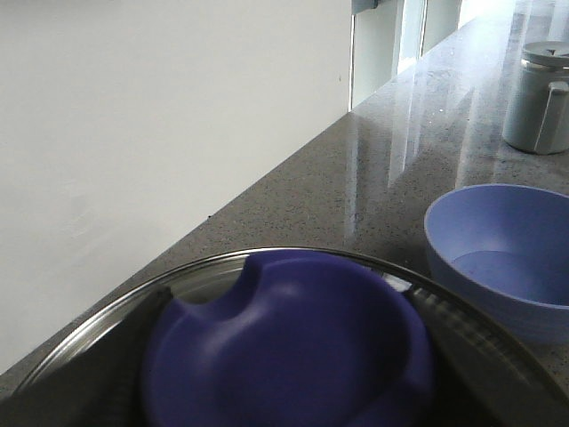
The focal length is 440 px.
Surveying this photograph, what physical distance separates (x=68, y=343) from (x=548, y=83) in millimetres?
603

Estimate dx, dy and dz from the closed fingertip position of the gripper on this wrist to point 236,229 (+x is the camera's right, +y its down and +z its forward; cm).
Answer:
(-5.3, 0.4, 35.9)

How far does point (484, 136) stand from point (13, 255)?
0.598m

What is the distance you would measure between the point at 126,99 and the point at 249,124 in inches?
6.95

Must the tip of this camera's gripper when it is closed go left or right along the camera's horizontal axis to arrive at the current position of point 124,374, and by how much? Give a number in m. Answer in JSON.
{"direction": "left", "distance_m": 0.033}

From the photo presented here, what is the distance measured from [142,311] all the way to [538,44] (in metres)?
0.638

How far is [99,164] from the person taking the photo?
1.158ft

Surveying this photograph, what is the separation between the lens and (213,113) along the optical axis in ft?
1.488

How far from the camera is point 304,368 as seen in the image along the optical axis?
0.102m

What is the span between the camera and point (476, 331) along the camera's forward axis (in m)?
0.202

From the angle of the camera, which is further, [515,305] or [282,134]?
[282,134]

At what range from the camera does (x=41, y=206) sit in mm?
321

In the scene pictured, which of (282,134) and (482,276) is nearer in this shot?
(482,276)

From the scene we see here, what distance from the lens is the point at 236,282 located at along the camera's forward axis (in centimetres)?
12.2

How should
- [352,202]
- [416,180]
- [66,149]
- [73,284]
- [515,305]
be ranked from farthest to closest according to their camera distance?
[416,180] → [352,202] → [73,284] → [66,149] → [515,305]

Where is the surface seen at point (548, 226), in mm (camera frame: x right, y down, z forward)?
(227, 27, 382)

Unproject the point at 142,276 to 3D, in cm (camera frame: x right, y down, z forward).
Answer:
(-13.4, 7.6, 41.5)

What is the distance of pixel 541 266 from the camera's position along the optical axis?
380 millimetres

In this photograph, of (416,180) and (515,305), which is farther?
(416,180)

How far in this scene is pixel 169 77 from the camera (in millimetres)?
391

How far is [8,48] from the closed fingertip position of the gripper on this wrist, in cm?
26.6

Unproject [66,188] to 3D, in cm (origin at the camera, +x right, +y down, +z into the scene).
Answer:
(-16.6, -0.5, 33.4)

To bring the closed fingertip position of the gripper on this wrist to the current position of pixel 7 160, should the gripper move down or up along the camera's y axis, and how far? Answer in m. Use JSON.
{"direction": "up", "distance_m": 0.056}

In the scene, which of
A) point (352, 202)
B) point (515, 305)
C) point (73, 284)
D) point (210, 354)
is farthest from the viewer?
point (352, 202)

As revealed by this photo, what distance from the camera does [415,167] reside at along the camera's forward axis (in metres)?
0.577

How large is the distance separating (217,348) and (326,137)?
58.0 centimetres

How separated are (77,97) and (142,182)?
0.321 ft
